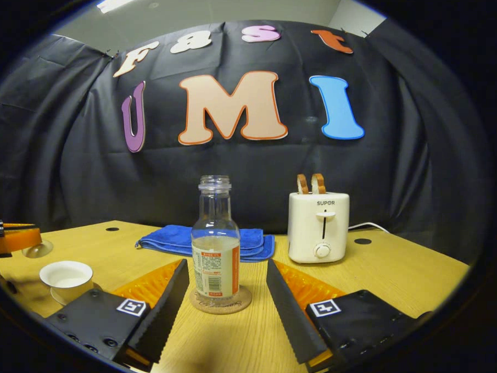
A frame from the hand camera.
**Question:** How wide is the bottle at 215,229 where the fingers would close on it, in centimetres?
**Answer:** 5.5 cm.

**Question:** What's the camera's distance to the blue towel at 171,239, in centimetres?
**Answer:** 44.6 cm.

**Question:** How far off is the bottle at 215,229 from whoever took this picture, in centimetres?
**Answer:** 18.8 cm.

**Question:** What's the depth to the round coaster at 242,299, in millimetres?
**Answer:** 208 mm.

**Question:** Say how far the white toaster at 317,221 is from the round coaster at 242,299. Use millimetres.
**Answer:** 205 mm.

